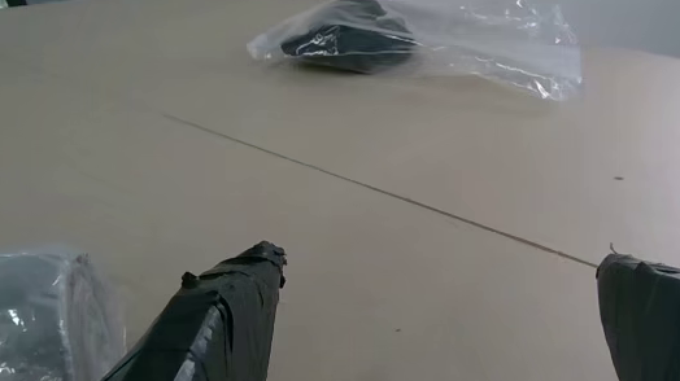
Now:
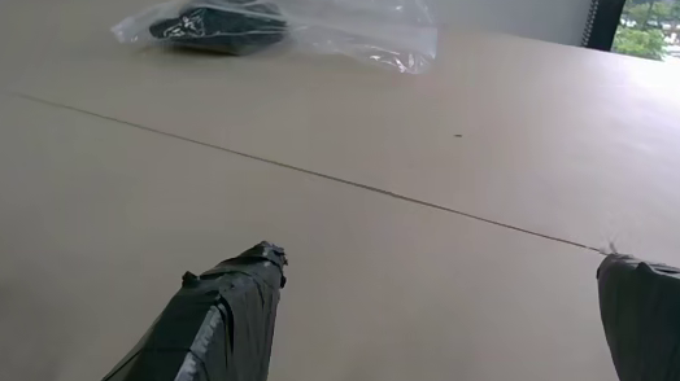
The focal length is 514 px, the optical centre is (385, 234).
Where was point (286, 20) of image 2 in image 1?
[417, 38]
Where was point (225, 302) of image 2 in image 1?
on the gripper
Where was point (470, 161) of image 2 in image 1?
[631, 214]
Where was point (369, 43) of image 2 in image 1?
[506, 64]
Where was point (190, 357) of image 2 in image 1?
on the gripper
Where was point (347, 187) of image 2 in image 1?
[488, 239]
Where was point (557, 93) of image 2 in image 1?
out of view
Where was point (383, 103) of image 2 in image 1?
[523, 134]
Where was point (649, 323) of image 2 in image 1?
on the gripper
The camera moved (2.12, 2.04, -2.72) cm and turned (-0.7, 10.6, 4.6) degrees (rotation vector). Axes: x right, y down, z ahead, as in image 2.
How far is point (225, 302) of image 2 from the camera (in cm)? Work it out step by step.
Same point in image 1: it moves with the camera, so can't triangulate
Depth by eye ≈ 7.3 cm
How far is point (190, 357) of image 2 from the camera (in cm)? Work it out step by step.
Same point in image 1: it moves with the camera, so can't triangulate
Depth by eye ≈ 6.2 cm
